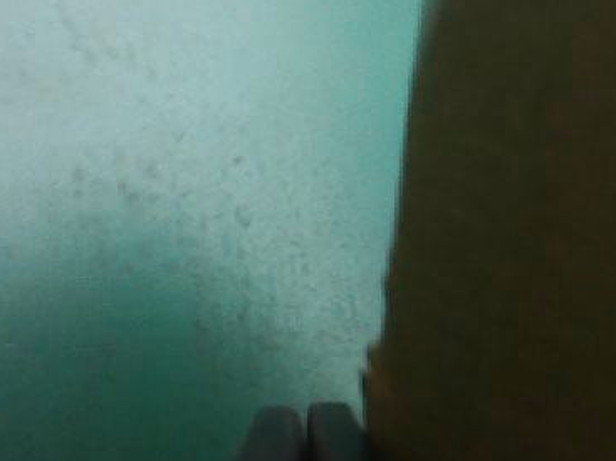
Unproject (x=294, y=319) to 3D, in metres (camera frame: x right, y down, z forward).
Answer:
(-0.006, 0.039, 0.363)

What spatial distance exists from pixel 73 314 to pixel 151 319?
0.033 m

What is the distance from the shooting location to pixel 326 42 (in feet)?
1.395

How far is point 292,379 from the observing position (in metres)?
0.354

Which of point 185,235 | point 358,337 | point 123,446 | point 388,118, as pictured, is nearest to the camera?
point 123,446

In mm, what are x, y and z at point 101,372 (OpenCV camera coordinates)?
(-71, 49, 283)

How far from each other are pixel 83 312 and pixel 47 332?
0.050 ft

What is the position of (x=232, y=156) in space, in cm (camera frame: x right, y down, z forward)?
(-3.2, -3.2, 35.5)

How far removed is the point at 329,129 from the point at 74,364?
7.43 inches

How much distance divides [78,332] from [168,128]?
0.094 metres

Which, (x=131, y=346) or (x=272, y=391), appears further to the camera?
(x=272, y=391)

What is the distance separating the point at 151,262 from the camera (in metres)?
0.310

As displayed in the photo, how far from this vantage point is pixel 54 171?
286 millimetres

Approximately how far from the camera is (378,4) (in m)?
0.471

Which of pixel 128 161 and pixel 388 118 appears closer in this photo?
pixel 128 161

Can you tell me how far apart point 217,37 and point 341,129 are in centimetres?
8.7

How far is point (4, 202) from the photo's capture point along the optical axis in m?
0.269

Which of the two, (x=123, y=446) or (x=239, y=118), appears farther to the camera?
(x=239, y=118)

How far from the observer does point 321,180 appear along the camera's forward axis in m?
0.398

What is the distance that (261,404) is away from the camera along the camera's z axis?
33.7 centimetres

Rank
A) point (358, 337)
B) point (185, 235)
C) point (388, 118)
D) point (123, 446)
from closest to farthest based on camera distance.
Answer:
point (123, 446), point (185, 235), point (358, 337), point (388, 118)

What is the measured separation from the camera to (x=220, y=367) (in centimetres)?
32.4

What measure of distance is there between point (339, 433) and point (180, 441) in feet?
0.689
